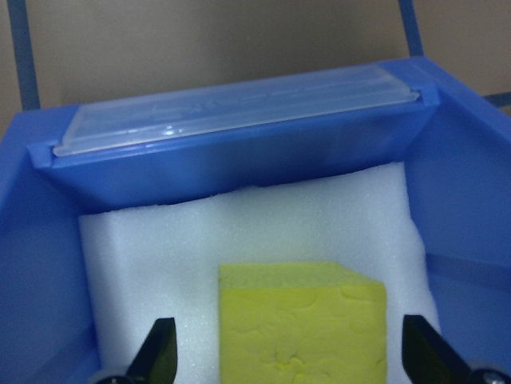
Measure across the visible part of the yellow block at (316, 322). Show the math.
Real size: about 5.8 cm
Edges: (220, 322), (385, 322)
Size in the image = 385 - 220 = 165 px
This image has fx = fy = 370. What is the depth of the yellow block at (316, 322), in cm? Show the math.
Depth = focal length * real size / size in the image = 370 * 5.8 / 165 = 13.0 cm
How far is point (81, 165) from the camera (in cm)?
15.0
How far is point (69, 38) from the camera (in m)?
0.218
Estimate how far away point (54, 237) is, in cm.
15.3
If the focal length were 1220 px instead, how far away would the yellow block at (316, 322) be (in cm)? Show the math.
Depth = focal length * real size / size in the image = 1220 * 5.8 / 165 = 42.9 cm
